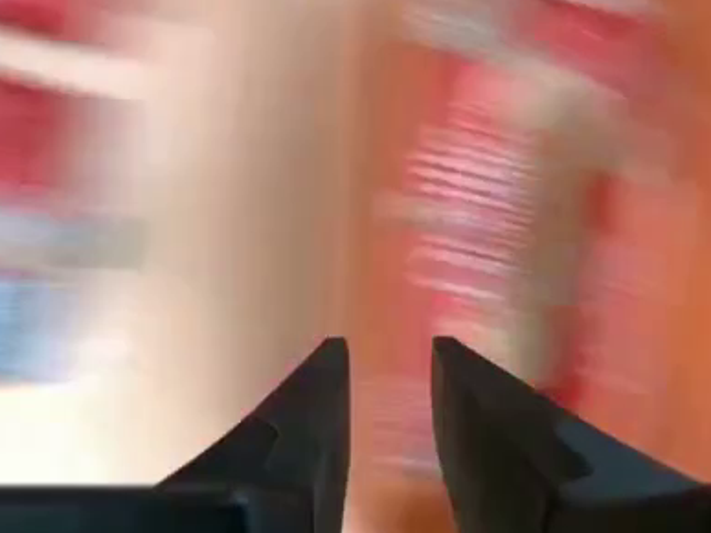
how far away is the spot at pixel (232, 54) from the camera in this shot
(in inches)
About 8.5 inches
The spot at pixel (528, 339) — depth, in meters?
About 0.217 meters
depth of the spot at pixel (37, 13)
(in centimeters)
About 18.9 centimeters
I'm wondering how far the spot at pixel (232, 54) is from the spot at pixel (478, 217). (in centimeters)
About 10.8 centimeters
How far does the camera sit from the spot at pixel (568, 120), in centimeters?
About 20.9 centimeters
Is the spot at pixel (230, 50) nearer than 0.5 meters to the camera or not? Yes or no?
Yes
